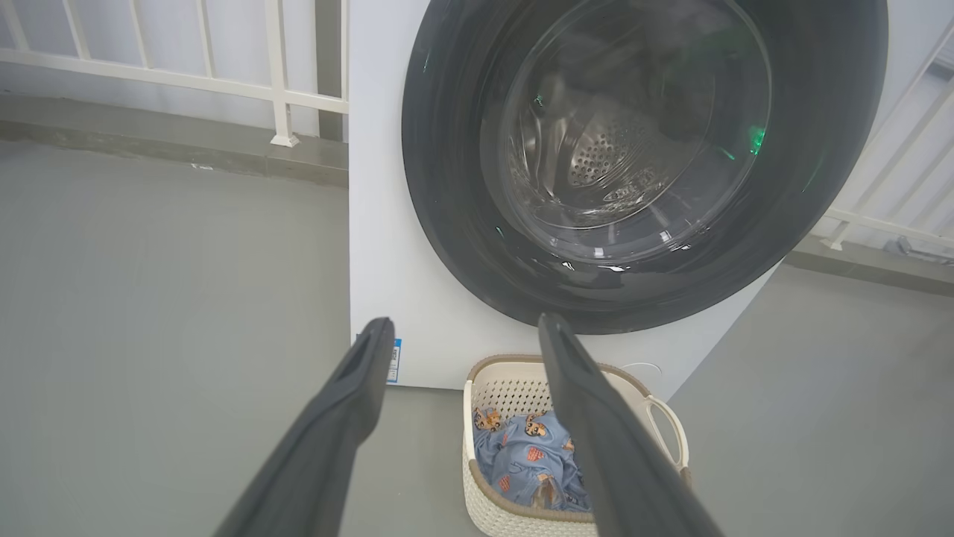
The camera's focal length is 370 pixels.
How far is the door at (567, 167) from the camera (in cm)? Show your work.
True size: about 46.4 cm
Opposite edges: (405, 167), (853, 167)
Size in the image = 853 - 405 = 448 px
Depth = focal length * true size / size in the image = 370 * 46.4 / 448 = 38.3 cm
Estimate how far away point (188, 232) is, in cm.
83.6
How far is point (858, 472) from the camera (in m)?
0.662
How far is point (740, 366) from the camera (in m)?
0.857
